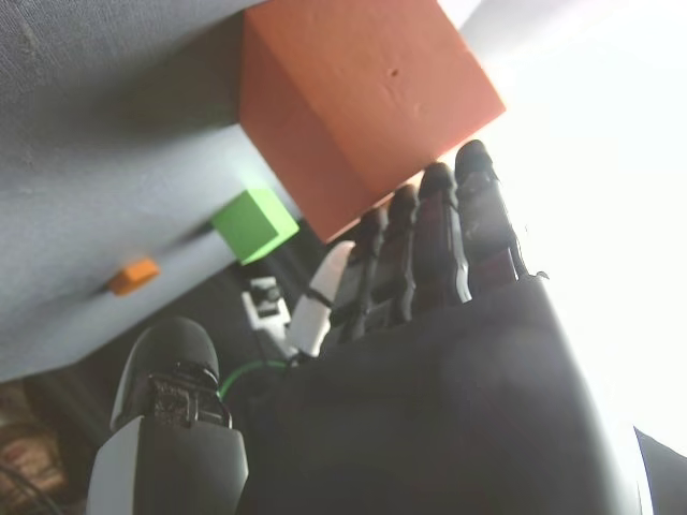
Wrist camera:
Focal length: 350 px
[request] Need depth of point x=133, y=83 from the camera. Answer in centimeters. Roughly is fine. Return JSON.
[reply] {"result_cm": 15}
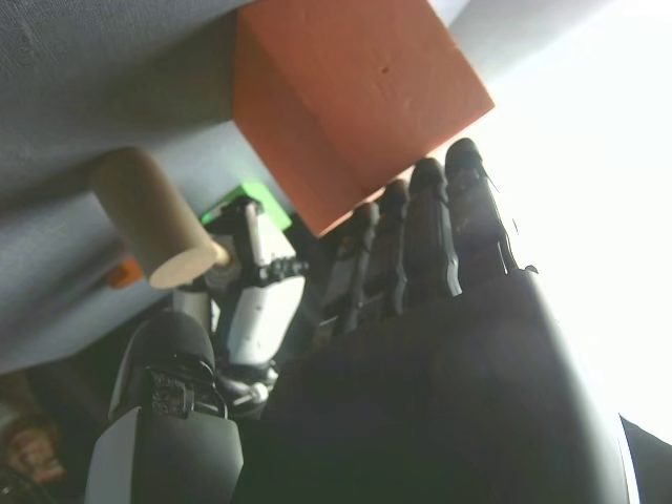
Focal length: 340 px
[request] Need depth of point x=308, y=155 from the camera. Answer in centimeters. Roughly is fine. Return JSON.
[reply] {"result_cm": 19}
